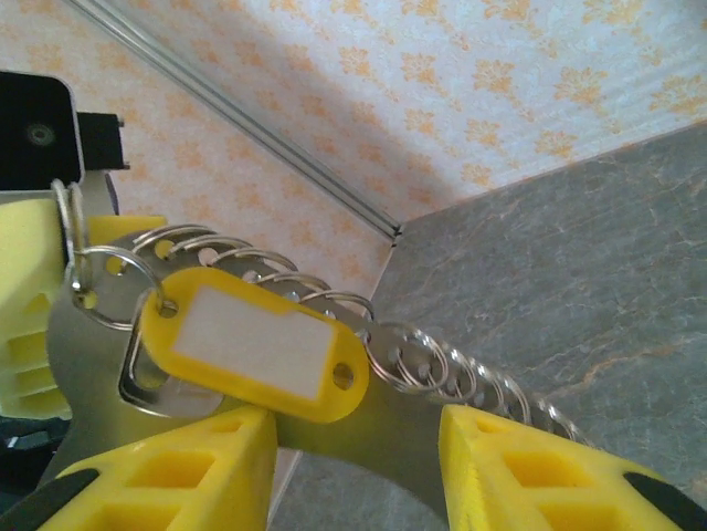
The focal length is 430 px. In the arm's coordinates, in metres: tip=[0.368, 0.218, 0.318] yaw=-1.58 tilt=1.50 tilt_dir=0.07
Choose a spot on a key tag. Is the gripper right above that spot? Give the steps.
Key tag: pixel (252, 346)
Going straight down, the gripper lands at: (359, 424)
Gap right in the image ~ 0.004 m
Gap up in the image ~ 0.001 m
Image right, in the arm's axes = (cos(yaw), sin(yaw)) = (cos(-1.58), sin(-1.58)) = (-0.009, -1.000)
Image up, in the arm's axes = (-sin(yaw), cos(yaw)) = (1.000, -0.009)
Move = gap right * image right + gap up * image up = 0.004 * (-0.009, -1.000) + 0.001 * (1.000, -0.009) = (0.001, -0.004) m
New position = tip + move = (0.368, 0.218) + (0.001, -0.004) = (0.369, 0.214) m
Distance to move = sqrt(0.001**2 + (-0.004)**2) = 0.004 m
Lined up (within 0.02 m)? 0.004 < 0.02, so yes
